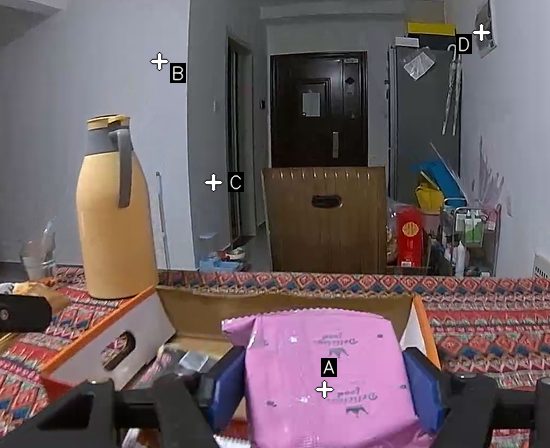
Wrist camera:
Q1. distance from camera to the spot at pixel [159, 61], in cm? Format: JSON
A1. {"value_cm": 276}

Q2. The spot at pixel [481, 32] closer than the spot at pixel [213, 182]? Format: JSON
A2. {"value": true}

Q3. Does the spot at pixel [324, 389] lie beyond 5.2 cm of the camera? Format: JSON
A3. {"value": true}

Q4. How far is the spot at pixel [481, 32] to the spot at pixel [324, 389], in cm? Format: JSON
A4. {"value_cm": 255}

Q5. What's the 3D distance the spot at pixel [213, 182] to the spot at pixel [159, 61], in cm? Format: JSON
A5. {"value_cm": 112}

